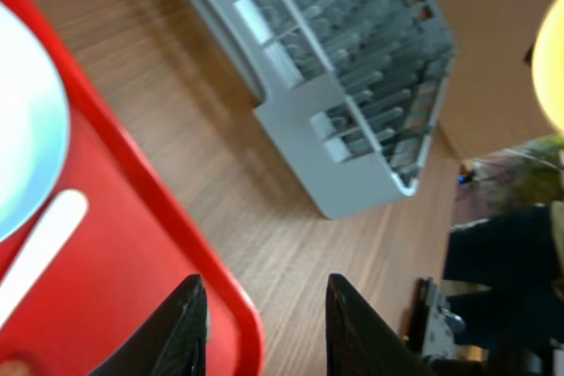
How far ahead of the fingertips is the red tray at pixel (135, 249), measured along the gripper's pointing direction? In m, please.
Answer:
Approximately 0.168 m.
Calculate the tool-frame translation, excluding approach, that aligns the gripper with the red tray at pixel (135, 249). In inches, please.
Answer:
Left 3.9 in, down 5.0 in.
